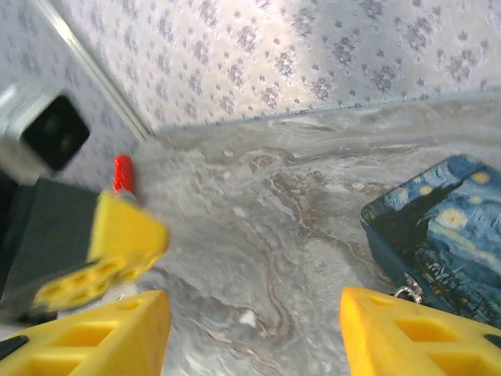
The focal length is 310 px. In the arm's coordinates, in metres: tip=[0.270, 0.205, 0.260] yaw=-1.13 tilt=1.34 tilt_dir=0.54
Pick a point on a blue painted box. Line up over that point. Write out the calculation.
Blue painted box: at (434, 229)
Where the gripper would land: below the picture
Gap right in the picture ≈ 0.102 m
Gap up in the picture ≈ 0.133 m
Picture right, in the arm's axes = (cos(yaw), sin(yaw)) = (cos(-1.13), sin(-1.13)) = (0.427, -0.904)
Picture up, in the arm's axes = (-sin(yaw), cos(yaw)) = (0.904, 0.427)
Move = gap right × picture right + gap up × picture up = 0.102 × (0.427, -0.904) + 0.133 × (0.904, 0.427) = (0.164, -0.035) m
New position = tip + move = (0.270, 0.205) + (0.164, -0.035) = (0.434, 0.170) m
Distance to move = √(0.164² + (-0.035)²) = 0.168 m
Lined up already (within 0.02 m)? 0.168 ≥ 0.02, so no
